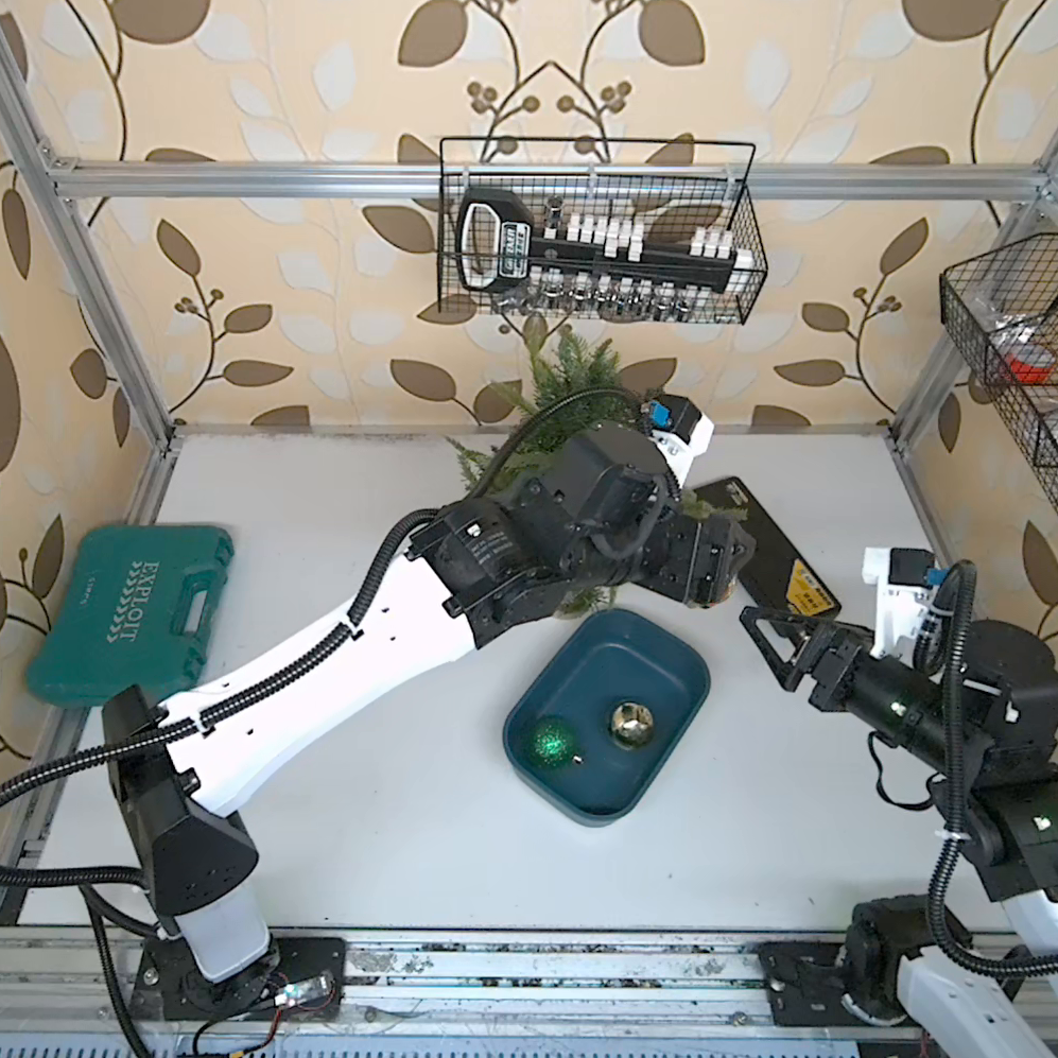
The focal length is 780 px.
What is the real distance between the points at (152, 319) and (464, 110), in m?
0.541
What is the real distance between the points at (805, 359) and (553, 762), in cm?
70.3
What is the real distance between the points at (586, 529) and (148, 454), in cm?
100.1
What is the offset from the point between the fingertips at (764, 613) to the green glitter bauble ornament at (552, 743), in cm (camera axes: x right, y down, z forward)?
-17.9, 16.3, 15.3
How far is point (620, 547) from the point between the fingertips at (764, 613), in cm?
23.8
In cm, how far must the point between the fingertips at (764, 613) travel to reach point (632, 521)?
27.0
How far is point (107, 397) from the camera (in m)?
1.135
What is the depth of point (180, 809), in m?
0.408
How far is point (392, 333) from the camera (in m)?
1.128
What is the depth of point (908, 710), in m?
0.589
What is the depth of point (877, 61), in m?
0.850
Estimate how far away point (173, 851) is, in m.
0.408
